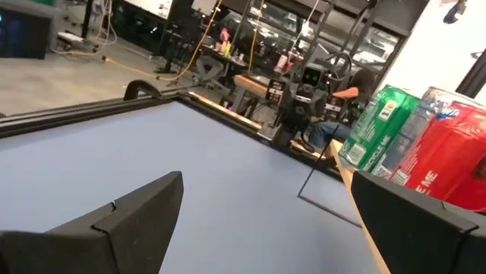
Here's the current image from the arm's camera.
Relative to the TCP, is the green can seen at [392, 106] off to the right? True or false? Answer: true
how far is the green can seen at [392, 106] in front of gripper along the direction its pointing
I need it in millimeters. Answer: 226 mm ahead.
